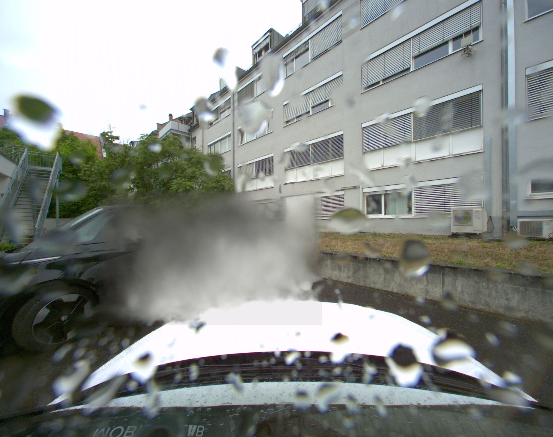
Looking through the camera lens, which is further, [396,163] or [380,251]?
[396,163]

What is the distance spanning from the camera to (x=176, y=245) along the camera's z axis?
152 inches

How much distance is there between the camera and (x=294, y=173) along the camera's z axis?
1363cm

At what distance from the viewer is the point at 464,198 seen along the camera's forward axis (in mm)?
8192

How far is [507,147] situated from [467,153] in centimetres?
99

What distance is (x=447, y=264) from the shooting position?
359 centimetres

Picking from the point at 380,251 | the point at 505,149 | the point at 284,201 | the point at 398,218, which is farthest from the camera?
the point at 284,201

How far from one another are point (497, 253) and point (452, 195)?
444 cm

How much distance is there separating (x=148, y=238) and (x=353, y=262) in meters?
4.06

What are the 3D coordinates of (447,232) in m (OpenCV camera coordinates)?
(6.42, 0.53, 7.88)

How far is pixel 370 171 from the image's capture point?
9935 millimetres

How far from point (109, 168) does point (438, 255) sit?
677 inches

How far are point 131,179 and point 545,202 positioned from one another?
18778 mm

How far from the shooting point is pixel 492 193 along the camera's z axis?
7022 millimetres

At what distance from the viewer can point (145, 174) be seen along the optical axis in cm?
1438

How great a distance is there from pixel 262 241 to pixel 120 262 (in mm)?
2750

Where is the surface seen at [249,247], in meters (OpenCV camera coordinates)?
(-0.60, 0.64, 4.93)

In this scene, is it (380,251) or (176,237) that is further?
(380,251)

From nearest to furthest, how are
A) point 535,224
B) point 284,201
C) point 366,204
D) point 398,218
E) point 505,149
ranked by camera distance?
1. point 535,224
2. point 505,149
3. point 398,218
4. point 366,204
5. point 284,201

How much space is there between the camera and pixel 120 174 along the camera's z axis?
49.3 ft

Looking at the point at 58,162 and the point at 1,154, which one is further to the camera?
the point at 58,162

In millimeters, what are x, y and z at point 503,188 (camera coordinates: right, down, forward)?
(7335, -944, 6709)

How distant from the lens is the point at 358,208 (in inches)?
409
